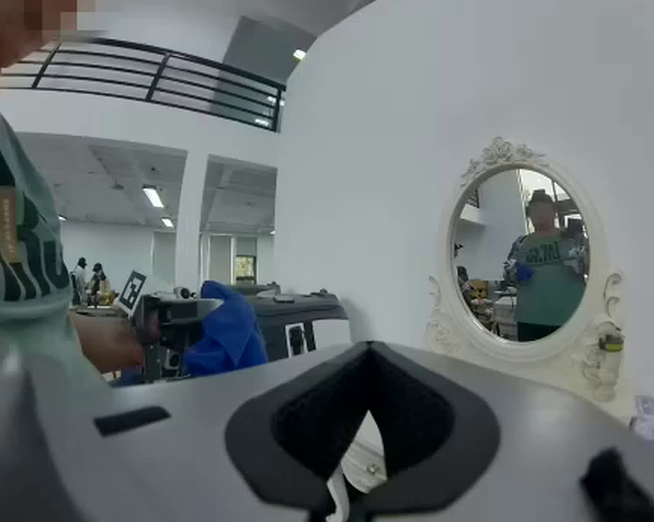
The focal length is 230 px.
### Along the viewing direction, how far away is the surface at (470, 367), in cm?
7.5 cm

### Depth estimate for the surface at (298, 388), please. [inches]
2.9 in

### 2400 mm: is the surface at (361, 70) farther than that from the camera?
no

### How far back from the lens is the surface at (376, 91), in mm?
1094 mm

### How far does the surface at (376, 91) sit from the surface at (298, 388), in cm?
148.2 cm

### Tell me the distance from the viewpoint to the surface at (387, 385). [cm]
9.1 cm

